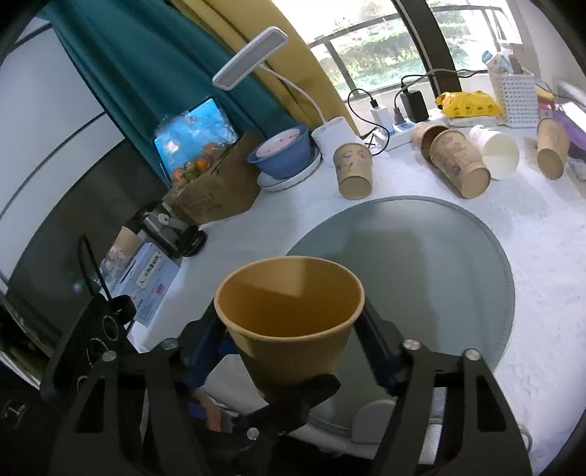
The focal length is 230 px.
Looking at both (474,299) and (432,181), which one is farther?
(432,181)

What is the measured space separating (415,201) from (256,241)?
0.950ft

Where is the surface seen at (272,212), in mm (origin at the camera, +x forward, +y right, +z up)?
(475, -37, 57)

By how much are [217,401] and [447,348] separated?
0.268 metres

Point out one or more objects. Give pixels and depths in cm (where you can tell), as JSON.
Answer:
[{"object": "white perforated basket", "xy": [516, 95]}, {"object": "white desk lamp", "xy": [251, 59], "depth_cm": 28.4}, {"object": "cardboard box", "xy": [216, 193], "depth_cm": 51.0}, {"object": "blue bowl", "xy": [284, 152], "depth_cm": 45.6}, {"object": "white textured tablecloth", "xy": [549, 264]}]

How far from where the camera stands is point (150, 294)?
0.442 metres

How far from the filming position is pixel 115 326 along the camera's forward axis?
0.111 metres

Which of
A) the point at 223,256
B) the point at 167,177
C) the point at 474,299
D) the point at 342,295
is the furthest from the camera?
the point at 167,177

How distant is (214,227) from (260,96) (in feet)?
1.181

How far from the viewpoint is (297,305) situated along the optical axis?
0.139m

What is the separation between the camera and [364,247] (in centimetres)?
28.4

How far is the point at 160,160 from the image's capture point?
581 millimetres

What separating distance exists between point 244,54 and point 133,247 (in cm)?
48.1

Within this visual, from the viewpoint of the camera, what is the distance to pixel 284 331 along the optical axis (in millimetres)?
146

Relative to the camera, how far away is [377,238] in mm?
283

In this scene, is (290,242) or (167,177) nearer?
(290,242)

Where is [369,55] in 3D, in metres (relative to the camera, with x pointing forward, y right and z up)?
(1.307, 0.655, 1.515)

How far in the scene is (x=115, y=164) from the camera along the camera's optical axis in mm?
485
